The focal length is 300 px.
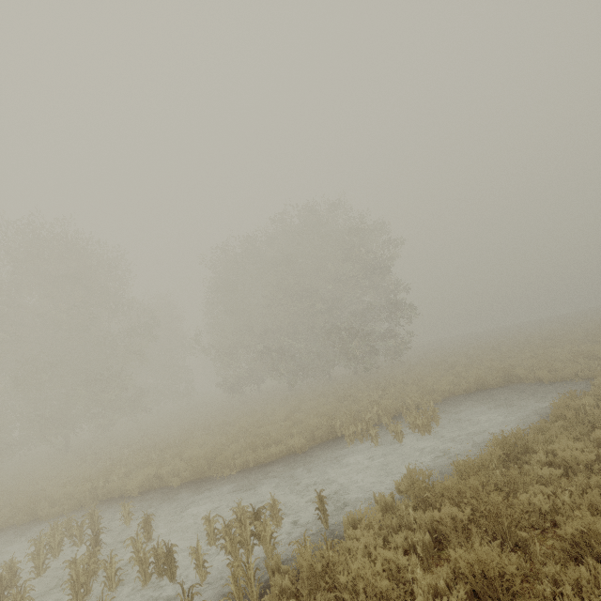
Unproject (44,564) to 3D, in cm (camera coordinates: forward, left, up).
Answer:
(806, 687, -709)

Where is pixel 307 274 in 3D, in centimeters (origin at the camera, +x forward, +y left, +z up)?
(2905, -68, 250)

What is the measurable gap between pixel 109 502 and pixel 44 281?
17879 millimetres

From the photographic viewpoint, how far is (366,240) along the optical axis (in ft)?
91.2

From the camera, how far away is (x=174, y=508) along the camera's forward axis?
9539mm

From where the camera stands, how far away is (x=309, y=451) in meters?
11.8

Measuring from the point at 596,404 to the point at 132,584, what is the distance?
503 inches

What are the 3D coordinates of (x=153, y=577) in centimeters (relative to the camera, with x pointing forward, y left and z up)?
(640, 313, -591)

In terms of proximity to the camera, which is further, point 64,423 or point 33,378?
point 64,423

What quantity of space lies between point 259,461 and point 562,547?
31.5ft

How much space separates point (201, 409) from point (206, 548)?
26.5m

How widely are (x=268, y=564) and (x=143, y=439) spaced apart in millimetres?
18772

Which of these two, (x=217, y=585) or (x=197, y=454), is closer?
(x=217, y=585)

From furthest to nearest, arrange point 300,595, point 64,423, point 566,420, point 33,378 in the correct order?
point 64,423, point 33,378, point 566,420, point 300,595

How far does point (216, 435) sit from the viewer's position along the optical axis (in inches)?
679

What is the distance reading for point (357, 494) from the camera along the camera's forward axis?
775 cm

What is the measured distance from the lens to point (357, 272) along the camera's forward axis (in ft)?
80.8

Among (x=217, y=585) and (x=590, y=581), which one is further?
(x=217, y=585)

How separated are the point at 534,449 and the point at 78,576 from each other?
1016 cm

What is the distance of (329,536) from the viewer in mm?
6215

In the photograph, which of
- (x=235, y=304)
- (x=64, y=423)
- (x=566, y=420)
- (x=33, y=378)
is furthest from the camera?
(x=235, y=304)

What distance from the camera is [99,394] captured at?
72.7 ft
